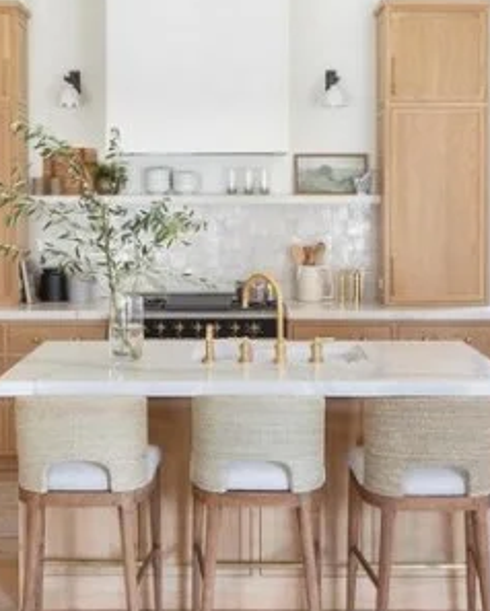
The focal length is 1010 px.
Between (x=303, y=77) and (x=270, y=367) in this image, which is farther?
(x=303, y=77)

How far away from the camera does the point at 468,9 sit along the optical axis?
591cm

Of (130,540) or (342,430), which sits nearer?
(130,540)

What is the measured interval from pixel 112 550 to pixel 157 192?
2.94m

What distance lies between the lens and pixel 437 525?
11.8ft

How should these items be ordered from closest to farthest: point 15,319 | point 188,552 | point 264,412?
point 264,412, point 188,552, point 15,319

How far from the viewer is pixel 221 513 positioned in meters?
3.22

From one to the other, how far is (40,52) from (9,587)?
361 centimetres

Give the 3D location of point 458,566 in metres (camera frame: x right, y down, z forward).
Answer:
(0.76, 0.93, 3.61)

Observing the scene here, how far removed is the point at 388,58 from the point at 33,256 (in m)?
2.47

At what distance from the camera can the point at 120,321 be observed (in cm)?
365

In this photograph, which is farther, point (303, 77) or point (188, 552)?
point (303, 77)

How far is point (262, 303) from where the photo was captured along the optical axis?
5.94m

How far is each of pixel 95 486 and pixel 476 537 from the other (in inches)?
47.5

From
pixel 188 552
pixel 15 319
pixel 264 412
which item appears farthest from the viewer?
pixel 15 319

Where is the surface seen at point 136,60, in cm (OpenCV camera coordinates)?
(-62, -140, 578)

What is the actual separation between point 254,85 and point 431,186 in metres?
1.19

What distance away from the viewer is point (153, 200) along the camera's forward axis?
5.99m

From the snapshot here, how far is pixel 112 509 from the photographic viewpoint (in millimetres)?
3552

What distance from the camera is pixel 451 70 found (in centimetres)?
594

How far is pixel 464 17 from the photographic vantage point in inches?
233

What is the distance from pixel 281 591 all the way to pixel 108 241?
1.38m

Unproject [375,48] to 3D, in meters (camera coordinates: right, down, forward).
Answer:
(0.81, -1.59, 6.28)
